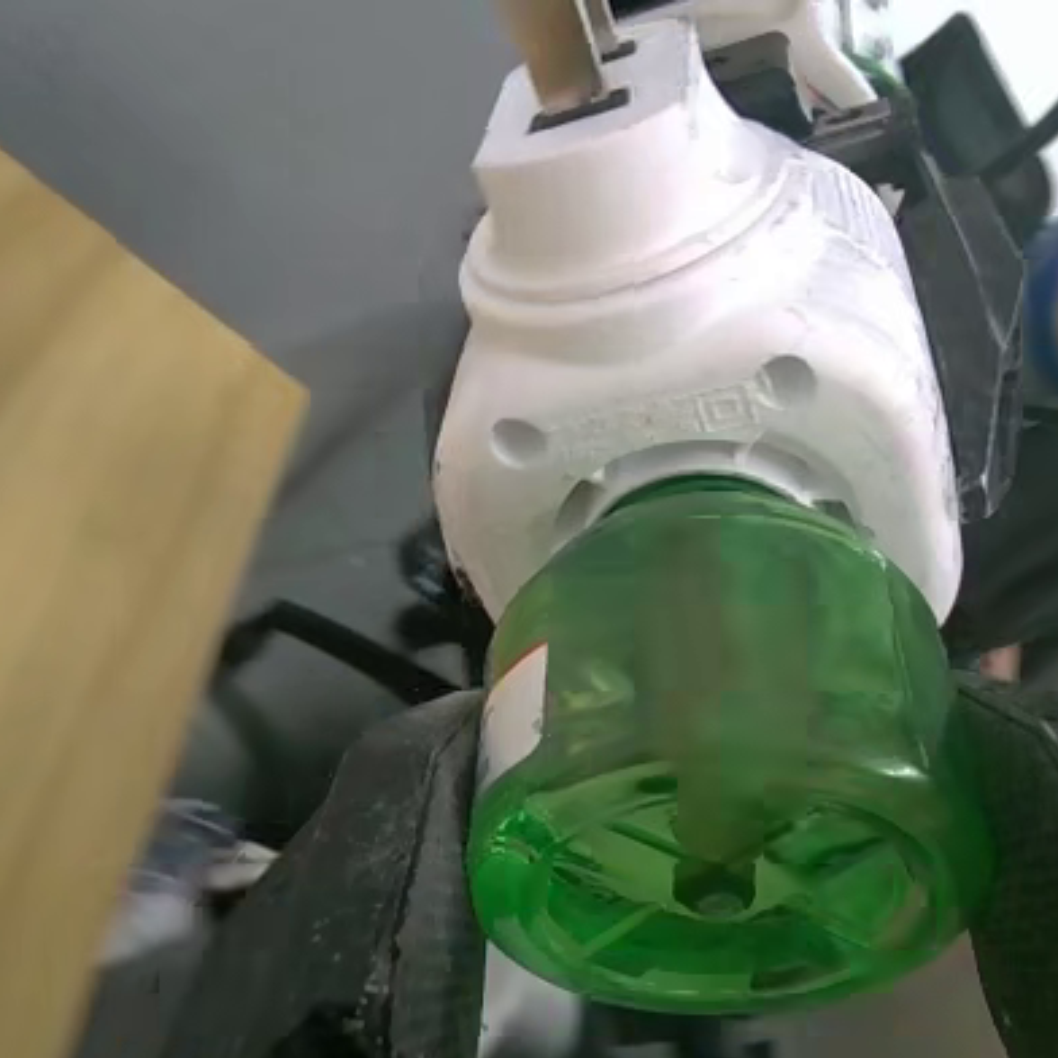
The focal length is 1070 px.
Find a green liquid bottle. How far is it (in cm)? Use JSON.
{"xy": [727, 821], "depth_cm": 7.6}
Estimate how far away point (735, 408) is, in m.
0.096
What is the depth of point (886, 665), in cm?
7.9
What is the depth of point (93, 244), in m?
0.468
